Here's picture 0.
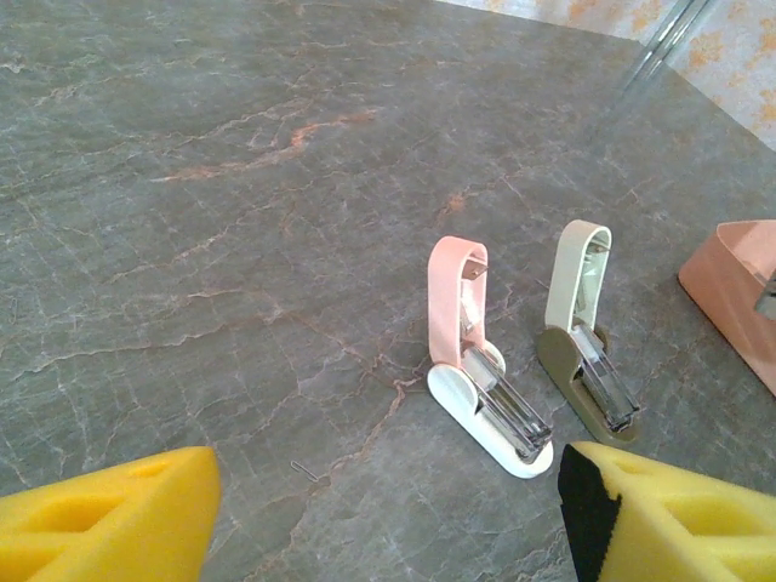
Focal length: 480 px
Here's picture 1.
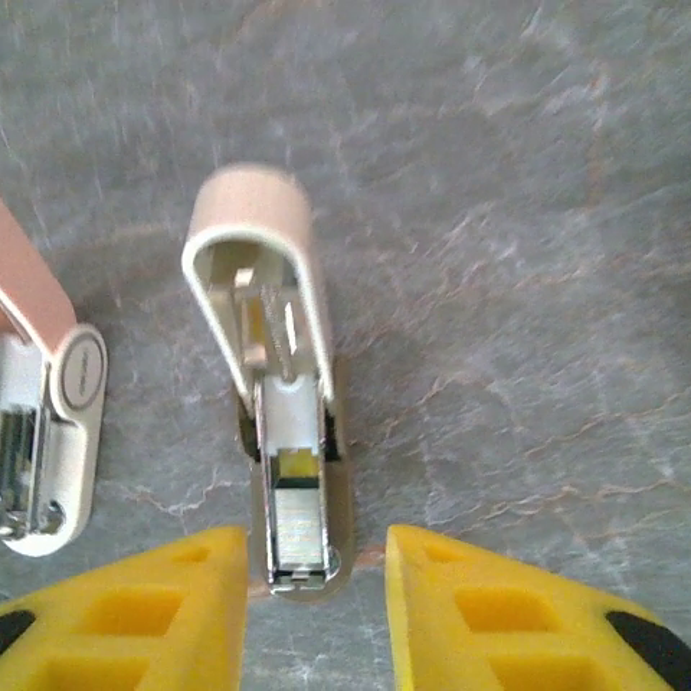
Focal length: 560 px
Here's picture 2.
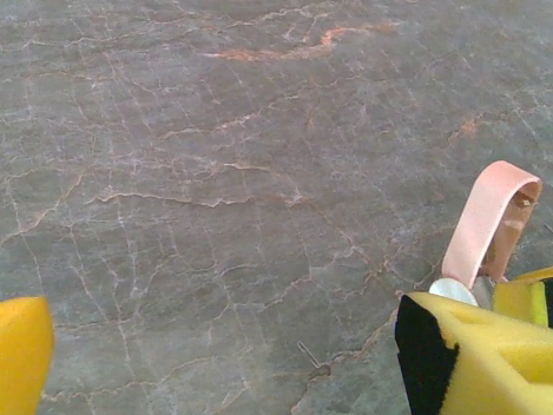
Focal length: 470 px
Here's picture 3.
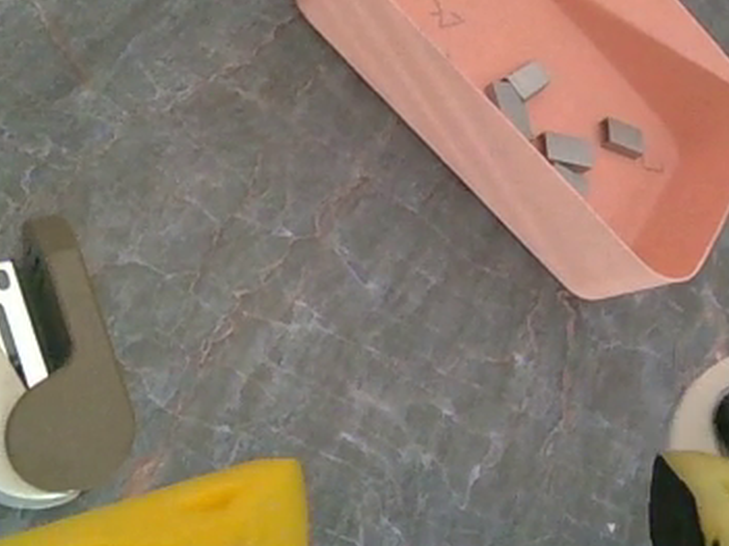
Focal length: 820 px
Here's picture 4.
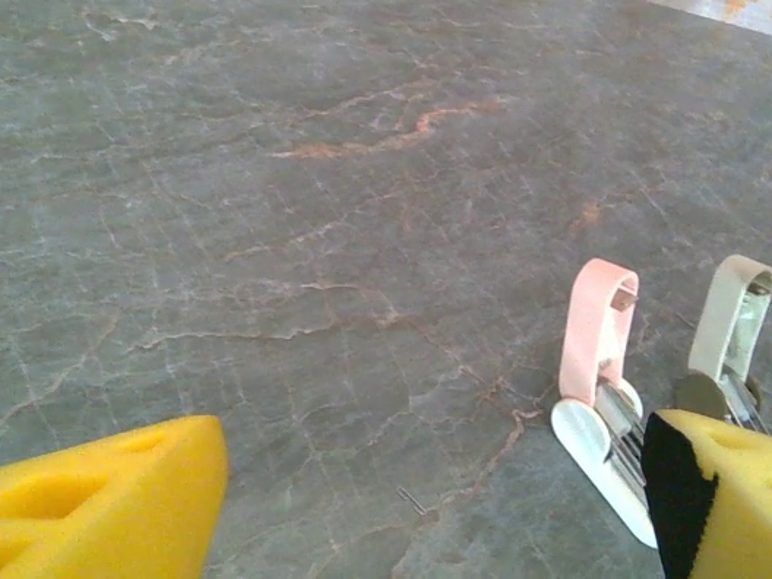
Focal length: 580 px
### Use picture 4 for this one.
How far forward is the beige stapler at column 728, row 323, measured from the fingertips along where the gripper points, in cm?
Approx. 13.5 centimetres.

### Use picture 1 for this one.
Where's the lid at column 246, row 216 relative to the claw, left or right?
Left.

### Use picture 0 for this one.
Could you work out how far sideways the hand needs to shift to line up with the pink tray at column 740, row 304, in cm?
Right 23.1 centimetres.

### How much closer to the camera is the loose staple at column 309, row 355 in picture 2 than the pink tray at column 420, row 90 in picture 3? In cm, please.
8.9 centimetres.

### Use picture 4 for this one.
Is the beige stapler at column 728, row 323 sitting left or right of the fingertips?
Right.

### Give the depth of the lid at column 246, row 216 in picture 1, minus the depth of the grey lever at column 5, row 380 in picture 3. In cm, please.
-8.3 centimetres.

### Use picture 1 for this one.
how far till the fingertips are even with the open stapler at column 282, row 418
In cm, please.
Approx. 4.8 centimetres.

